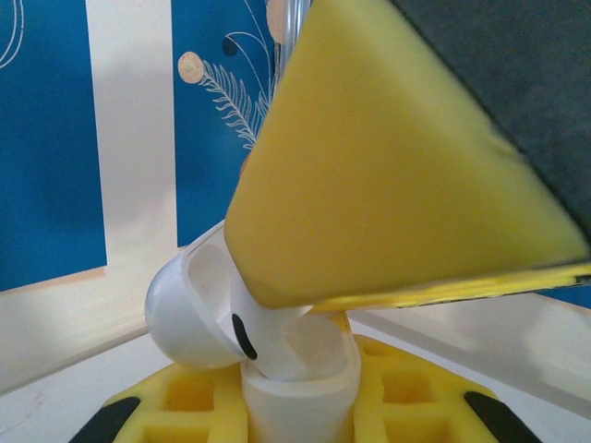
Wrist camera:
Prompt: Out of the white charging case at pixel (297, 392) and the spot at pixel (472, 197), which one is the farther away?
A) the white charging case at pixel (297, 392) B) the spot at pixel (472, 197)
Response: A) the white charging case at pixel (297, 392)

Prompt: Which of the two, the spot at pixel (16, 140) or the spot at pixel (546, 71), is further from the camera?
A) the spot at pixel (16, 140) B) the spot at pixel (546, 71)
Response: A) the spot at pixel (16, 140)

Prompt: What's the distance from my viewpoint to the spot at pixel (39, 221)?
A) 33.9 inches B) 18.7 inches C) 10.3 inches D) 61.4 inches
Response: B) 18.7 inches

Prompt: How far into the scene is the spot at pixel (127, 84), counting from the camera?
A) 20.7 inches B) 35.8 inches C) 12.0 inches
Response: A) 20.7 inches

